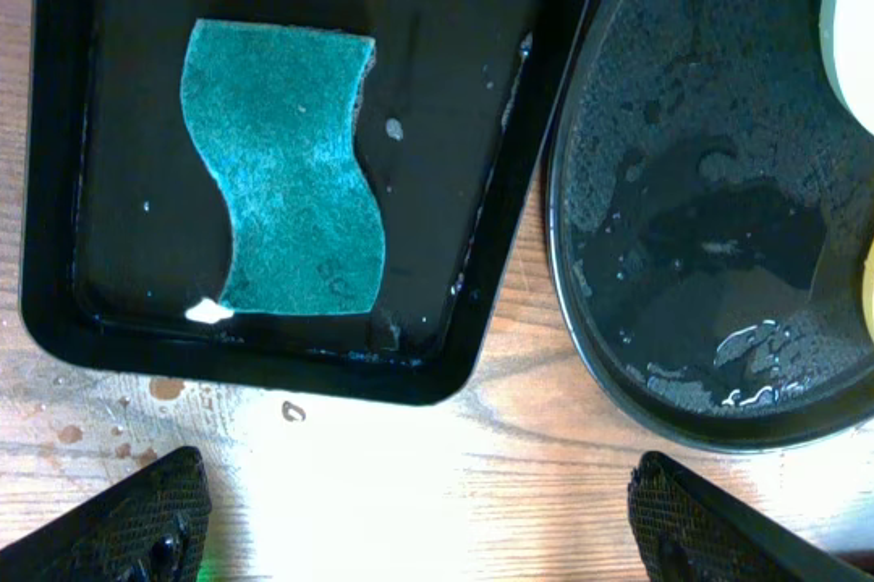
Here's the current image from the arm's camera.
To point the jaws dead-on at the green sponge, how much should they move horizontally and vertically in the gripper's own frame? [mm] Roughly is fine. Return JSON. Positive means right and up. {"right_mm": -61, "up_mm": 57}
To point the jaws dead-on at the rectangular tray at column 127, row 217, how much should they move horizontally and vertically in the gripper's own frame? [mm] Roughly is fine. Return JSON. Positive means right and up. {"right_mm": -125, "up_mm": 1}
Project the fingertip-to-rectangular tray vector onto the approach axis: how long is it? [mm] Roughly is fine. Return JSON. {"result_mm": 145}
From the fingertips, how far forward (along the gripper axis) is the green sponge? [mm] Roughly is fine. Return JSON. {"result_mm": 166}
